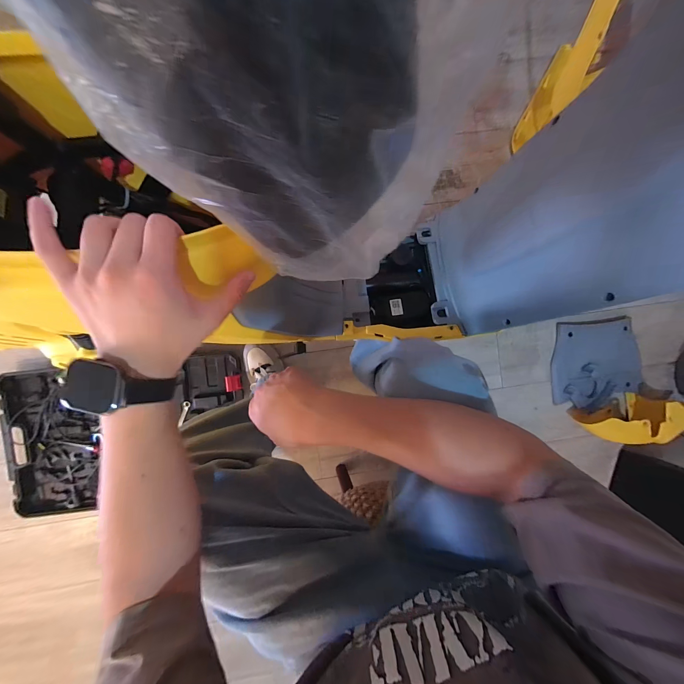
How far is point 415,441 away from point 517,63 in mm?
1202

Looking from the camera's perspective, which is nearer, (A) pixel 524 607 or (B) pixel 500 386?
(A) pixel 524 607

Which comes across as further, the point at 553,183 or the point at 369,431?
the point at 553,183

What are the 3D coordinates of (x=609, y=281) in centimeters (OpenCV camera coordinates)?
(36.5, -8.2, 39.5)

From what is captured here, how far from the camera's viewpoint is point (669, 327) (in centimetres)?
99.5

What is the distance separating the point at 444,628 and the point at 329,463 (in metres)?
0.66

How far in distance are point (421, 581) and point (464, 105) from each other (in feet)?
3.99

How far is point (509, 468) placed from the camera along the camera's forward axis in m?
0.28

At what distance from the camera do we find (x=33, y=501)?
827 mm

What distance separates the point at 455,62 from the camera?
902 mm

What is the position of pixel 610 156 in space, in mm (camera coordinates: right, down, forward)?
(318, -220, 343)

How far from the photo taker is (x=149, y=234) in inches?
8.69

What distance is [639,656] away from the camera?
0.18 m

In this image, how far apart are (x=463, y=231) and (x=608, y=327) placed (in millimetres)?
688

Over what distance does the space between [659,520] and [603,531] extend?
96.0 cm

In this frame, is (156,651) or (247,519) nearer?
(156,651)

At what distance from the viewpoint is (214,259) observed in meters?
0.27

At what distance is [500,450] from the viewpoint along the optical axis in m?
0.28

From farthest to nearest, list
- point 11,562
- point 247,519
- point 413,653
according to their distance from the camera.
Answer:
point 11,562, point 247,519, point 413,653

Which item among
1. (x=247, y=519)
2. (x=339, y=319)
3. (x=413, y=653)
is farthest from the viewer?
(x=339, y=319)

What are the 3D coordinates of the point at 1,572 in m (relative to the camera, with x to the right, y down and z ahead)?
(-1.029, 0.698, 0.875)

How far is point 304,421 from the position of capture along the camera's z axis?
11.46 inches

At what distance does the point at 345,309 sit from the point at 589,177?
411 mm
